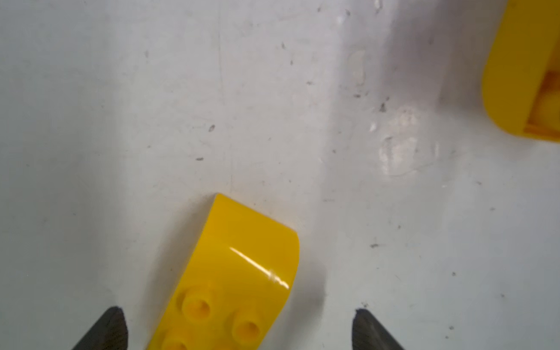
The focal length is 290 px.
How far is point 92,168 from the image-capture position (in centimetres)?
8.3

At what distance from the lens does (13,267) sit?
90 millimetres

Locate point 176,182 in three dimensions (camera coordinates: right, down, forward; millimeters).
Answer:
(-33, 2, 88)

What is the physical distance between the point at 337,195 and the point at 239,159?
0.110 feet

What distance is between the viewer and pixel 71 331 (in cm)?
10.2

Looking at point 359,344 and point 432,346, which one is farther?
point 432,346

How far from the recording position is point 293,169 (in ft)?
0.303

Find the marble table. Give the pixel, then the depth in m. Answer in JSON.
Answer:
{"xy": [18, 55], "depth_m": 0.070}

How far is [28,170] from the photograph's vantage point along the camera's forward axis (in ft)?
0.265

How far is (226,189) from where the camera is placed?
0.091m

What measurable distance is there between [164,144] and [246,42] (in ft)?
0.122

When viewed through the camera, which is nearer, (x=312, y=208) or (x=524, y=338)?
(x=312, y=208)

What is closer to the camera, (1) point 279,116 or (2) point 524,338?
(1) point 279,116

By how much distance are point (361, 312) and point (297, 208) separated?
3.6 cm

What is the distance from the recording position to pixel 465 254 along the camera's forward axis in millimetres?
111

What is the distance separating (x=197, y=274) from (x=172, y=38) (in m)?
0.061

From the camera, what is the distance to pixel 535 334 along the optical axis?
0.128 m

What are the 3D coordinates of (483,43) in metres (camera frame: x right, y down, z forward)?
(0.056, -0.035, 0.088)
